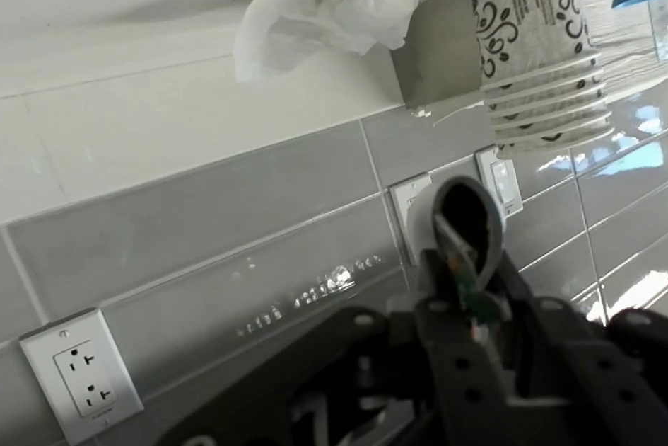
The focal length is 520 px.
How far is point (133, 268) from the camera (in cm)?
52.1
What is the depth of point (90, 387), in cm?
49.9
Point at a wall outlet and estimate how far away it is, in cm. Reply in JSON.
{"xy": [71, 351], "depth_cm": 48.9}
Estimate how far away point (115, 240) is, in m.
0.511
